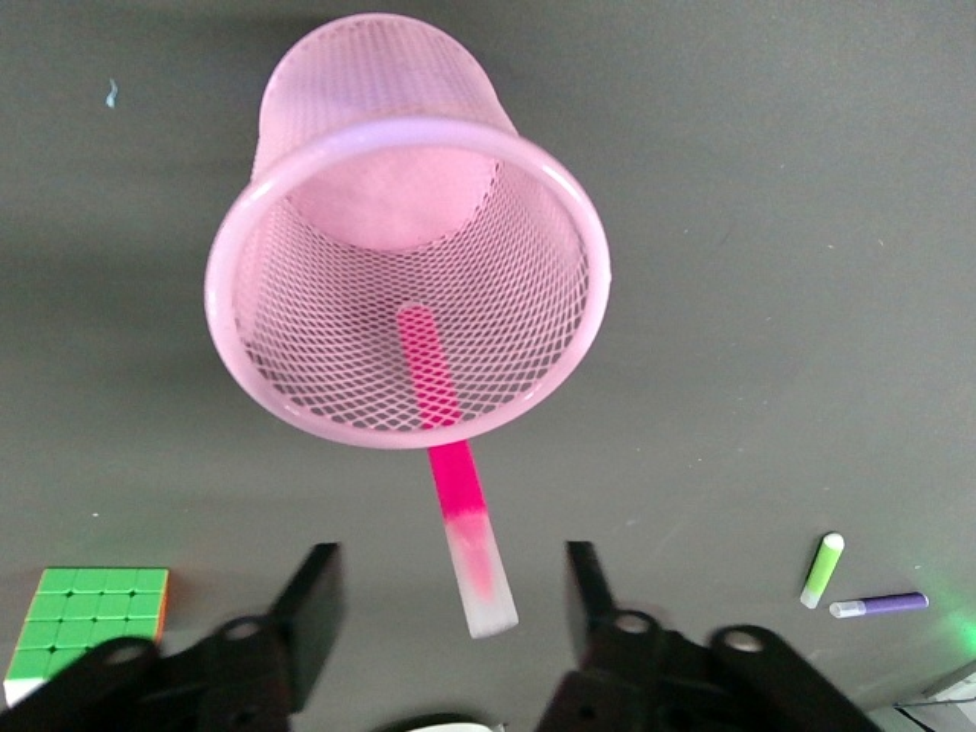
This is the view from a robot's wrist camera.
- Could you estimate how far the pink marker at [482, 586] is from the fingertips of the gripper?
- The fingertips are 0.3 inches from the pink marker at [482, 586].
